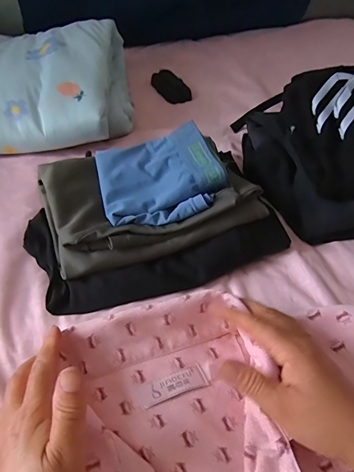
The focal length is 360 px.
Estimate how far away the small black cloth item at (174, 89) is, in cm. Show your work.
Opposite edges: (156, 72), (186, 102)
True span ≈ 8.6 cm
Apparent span = √((186 − 156)² + (102 − 72)²) = 42 px
Depth = focal length × true span / apparent span = 360 × 8.6 / 42 = 73.7 cm
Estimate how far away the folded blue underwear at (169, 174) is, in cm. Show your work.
Opposite edges: (101, 199), (220, 159)
True span ≈ 14.6 cm
Apparent span = √((220 − 101)² + (199 − 159)²) = 126 px
Depth = focal length × true span / apparent span = 360 × 14.6 / 126 = 41.7 cm
